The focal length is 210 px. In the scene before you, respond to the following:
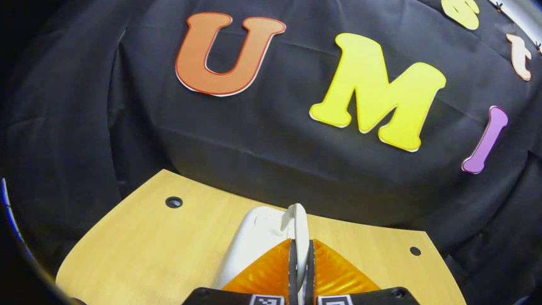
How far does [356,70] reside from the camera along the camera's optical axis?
43.0 centimetres

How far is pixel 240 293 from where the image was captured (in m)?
0.07

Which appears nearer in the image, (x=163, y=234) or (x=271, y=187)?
(x=163, y=234)

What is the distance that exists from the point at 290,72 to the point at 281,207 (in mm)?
451

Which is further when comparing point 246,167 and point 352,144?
point 246,167

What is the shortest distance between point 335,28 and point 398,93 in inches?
10.26

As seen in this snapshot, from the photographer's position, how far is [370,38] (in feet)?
1.28

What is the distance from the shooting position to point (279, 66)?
1.542ft

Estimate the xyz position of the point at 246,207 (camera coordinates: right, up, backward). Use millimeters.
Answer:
(-79, -186, -582)

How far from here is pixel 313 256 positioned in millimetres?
107

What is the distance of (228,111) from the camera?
0.53m

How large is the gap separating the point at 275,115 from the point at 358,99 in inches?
8.65

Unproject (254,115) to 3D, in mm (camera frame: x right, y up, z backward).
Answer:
(-46, 111, -523)

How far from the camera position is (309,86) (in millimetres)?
472

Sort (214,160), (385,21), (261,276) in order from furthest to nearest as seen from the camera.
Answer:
(214,160), (385,21), (261,276)

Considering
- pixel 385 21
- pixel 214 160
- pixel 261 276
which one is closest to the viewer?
pixel 261 276

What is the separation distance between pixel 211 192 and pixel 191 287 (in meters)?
0.36

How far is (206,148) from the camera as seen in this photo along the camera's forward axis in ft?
1.90

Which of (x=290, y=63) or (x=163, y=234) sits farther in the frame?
(x=290, y=63)

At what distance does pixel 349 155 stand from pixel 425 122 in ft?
0.82

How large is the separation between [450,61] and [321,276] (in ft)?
2.21

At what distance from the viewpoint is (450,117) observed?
402 mm

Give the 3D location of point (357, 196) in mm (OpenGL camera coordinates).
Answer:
(255, -150, -547)
